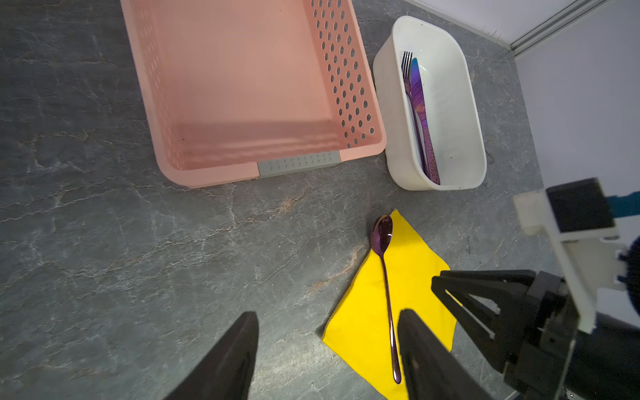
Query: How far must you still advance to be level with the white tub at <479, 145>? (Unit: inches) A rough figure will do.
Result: Approximately 12 in.
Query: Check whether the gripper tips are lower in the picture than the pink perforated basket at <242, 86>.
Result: Yes.
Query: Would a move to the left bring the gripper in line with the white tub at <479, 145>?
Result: No.
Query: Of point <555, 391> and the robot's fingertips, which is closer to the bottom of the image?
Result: Point <555, 391>.
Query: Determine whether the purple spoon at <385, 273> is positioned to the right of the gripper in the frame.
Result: Yes.
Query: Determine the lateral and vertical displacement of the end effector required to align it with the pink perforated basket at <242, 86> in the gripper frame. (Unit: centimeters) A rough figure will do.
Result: 9 cm left, 8 cm up.
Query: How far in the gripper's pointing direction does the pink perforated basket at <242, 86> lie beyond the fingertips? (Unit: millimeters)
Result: Approximately 237 mm.
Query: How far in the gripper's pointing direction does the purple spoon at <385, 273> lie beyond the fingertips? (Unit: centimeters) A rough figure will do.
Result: Approximately 17 cm.
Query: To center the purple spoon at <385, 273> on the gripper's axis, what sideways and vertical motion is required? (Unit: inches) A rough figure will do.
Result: 3 in right, 6 in down.
